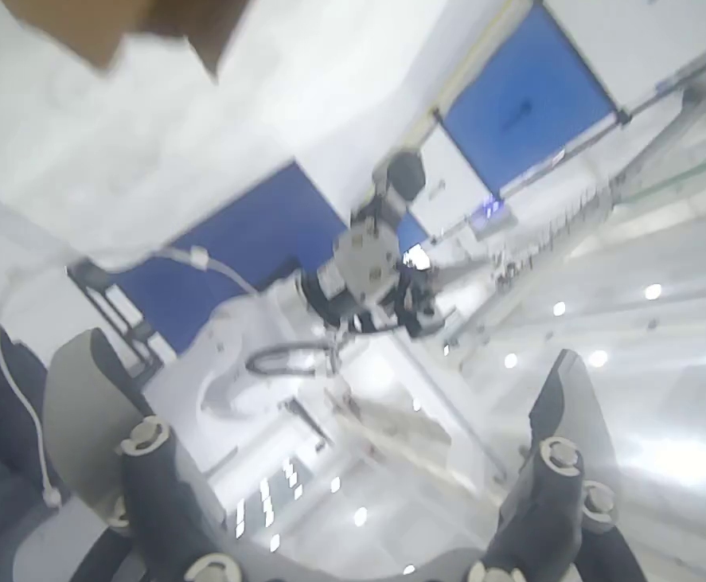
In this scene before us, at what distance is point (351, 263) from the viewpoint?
13.05 inches

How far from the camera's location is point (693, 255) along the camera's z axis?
4.879m

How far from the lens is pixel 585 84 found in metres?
2.831

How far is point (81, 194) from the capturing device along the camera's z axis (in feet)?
1.230

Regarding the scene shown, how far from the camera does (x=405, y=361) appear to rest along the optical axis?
24.326 ft

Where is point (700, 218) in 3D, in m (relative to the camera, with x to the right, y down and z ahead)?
(4.797, -1.024, 5.090)

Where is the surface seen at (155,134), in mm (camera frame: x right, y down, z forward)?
(-191, -151, 384)

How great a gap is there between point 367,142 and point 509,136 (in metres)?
1.292

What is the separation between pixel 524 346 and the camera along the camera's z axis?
6.834 meters

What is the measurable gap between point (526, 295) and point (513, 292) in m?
0.247

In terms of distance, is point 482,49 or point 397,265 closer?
point 397,265

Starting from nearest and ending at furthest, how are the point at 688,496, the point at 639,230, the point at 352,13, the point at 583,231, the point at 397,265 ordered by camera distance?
the point at 397,265 < the point at 352,13 < the point at 688,496 < the point at 639,230 < the point at 583,231

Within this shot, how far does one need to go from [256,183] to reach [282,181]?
60mm

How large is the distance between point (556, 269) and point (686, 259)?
2383mm

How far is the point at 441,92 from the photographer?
12.497ft

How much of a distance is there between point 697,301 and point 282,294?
5726 millimetres

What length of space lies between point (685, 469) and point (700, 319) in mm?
2094

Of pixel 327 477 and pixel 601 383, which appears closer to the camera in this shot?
pixel 601 383

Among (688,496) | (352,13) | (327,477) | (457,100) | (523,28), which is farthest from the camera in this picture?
(327,477)

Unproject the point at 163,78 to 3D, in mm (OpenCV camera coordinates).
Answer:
(-157, -176, 331)

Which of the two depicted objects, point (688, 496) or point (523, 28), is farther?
point (688, 496)

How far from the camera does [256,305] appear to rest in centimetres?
36.5

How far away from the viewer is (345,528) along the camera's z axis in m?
7.495
